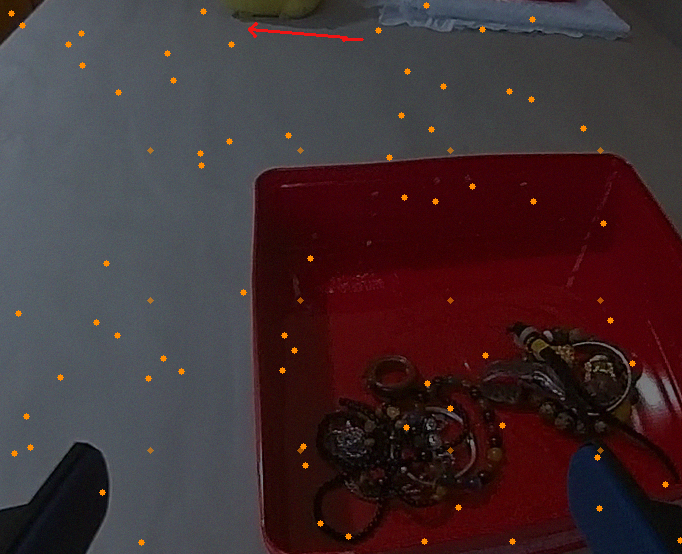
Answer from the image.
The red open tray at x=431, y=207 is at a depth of 370 millimetres.
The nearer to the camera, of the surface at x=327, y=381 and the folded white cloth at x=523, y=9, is the surface at x=327, y=381.
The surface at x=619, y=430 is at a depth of 287 millimetres.
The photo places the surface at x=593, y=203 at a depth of 376 millimetres.
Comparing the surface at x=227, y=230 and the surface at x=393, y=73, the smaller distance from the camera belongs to the surface at x=227, y=230.
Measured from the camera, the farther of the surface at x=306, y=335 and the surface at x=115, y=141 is the surface at x=115, y=141.
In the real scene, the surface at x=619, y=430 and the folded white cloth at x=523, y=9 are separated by 567 millimetres, point to point.
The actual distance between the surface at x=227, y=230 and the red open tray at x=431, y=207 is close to 143 millimetres.
